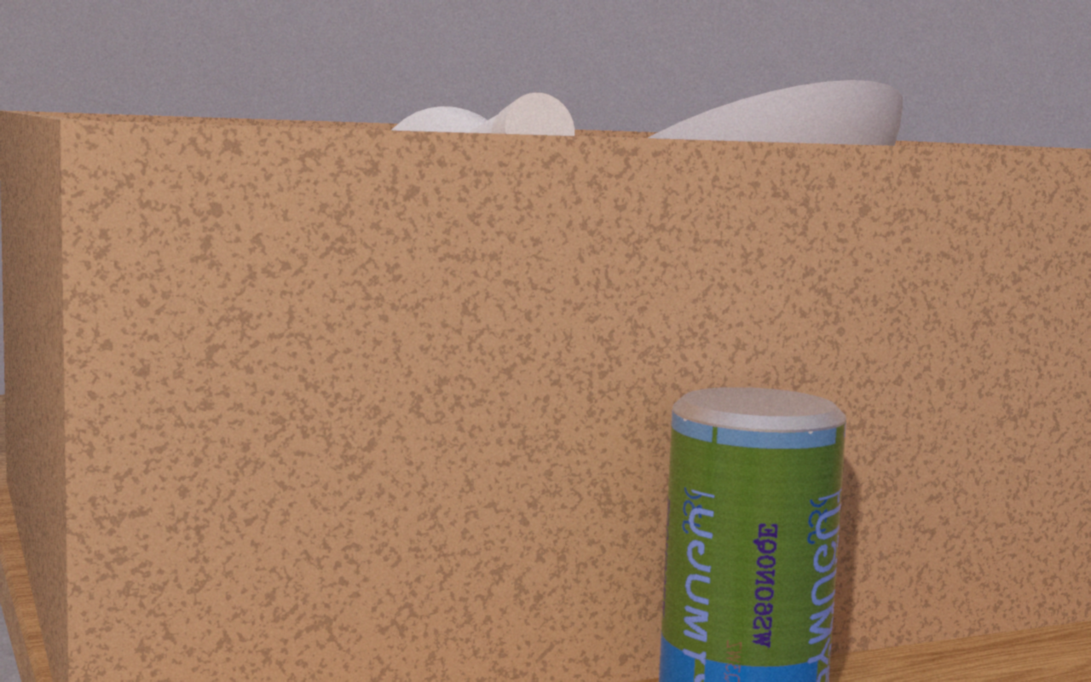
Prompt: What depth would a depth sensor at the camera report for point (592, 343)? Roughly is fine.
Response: Somewhere near 56 cm.

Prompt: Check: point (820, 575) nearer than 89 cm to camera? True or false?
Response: true

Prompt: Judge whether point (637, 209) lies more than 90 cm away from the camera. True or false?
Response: false

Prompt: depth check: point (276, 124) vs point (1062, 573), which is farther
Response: Point (276, 124) is deeper.

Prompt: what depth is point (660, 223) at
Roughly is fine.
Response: Somewhere near 57 cm.

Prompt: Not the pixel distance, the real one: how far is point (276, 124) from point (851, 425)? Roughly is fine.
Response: Around 44 cm.

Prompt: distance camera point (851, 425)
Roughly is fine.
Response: 62 cm.

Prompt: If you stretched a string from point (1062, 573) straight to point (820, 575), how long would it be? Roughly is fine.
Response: roughly 20 cm

